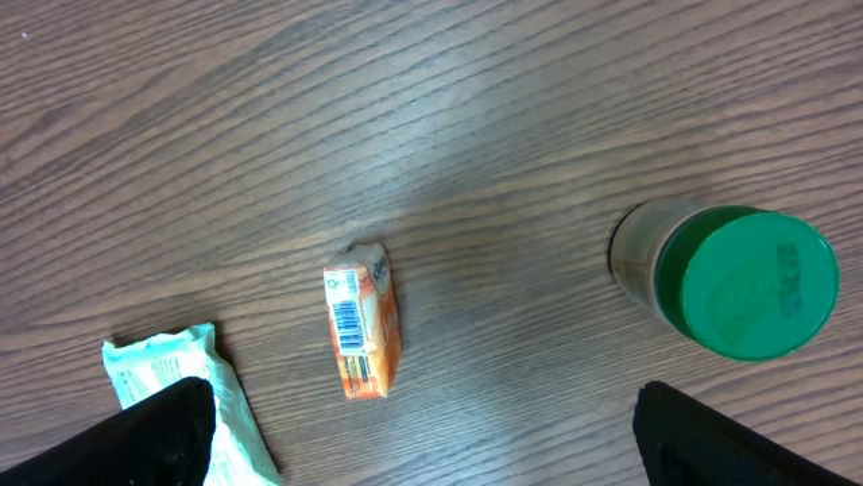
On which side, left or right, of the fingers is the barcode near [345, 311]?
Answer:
left
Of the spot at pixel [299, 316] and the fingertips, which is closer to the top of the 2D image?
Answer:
the spot at pixel [299, 316]
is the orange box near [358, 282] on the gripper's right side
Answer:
no
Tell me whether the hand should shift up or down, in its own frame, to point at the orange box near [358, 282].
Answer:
down
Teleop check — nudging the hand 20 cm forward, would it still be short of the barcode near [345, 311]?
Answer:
no
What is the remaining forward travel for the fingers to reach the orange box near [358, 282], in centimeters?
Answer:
roughly 11.9 cm
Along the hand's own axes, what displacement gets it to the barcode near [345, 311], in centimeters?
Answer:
left by 4.2 cm, down by 5.3 cm, forward by 11.4 cm
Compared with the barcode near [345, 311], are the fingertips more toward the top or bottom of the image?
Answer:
bottom
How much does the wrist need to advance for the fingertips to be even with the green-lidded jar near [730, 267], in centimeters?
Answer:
roughly 9.0 cm
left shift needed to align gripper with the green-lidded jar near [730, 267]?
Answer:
no
